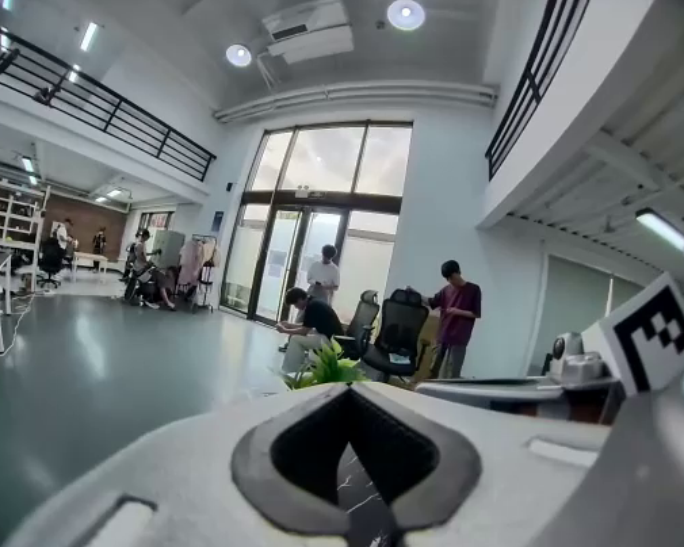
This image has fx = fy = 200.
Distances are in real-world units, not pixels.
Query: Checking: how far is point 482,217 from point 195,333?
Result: 14.8 feet.
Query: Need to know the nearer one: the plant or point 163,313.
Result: The plant.
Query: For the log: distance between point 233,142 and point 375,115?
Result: 11.7 feet.
